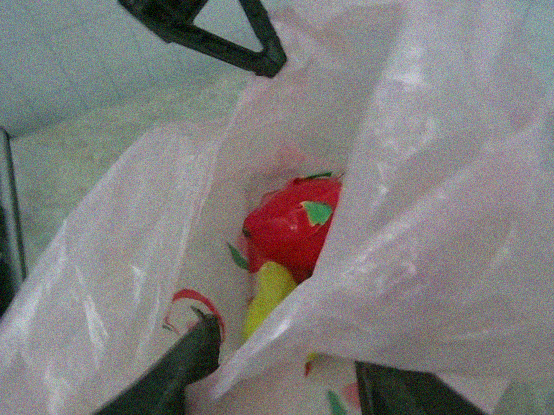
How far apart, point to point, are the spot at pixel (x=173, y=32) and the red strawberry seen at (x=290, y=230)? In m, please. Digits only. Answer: 0.163
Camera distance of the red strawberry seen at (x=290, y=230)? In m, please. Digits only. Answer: 0.278
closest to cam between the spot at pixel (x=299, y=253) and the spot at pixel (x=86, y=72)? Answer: spot at pixel (x=299, y=253)
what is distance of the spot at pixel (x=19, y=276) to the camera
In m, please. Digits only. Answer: 0.376
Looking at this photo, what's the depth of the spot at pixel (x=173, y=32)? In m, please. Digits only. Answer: 0.181
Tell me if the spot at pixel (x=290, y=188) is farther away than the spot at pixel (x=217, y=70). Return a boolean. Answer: False
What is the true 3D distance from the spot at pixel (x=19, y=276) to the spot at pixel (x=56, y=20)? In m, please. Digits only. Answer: 0.420
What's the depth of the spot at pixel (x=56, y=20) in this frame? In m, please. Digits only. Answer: 0.541
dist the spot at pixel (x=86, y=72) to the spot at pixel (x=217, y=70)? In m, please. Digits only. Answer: 0.236
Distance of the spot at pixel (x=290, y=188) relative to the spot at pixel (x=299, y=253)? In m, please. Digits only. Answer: 0.060
